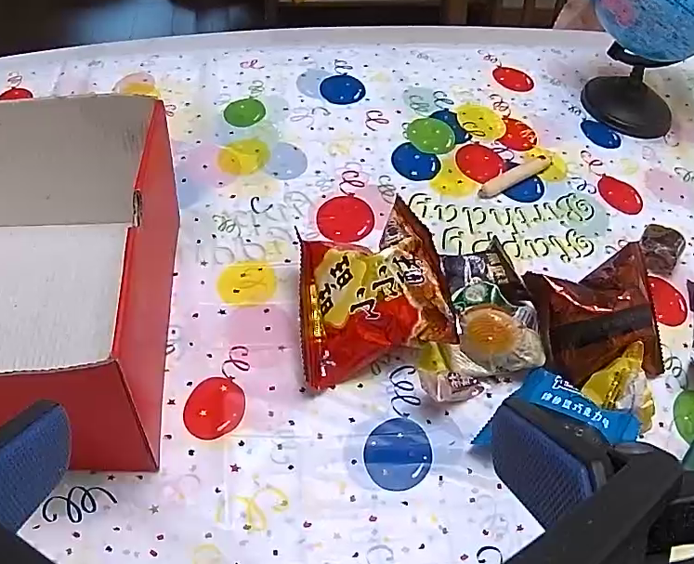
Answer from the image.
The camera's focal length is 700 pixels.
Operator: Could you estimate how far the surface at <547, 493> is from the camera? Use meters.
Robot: 0.114
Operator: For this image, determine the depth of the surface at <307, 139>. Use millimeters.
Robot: 575
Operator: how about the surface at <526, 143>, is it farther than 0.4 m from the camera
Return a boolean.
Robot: true
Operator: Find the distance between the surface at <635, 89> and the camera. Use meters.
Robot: 0.636
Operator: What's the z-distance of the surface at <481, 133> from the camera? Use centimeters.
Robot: 59.9
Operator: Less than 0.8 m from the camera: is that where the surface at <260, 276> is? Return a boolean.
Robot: true
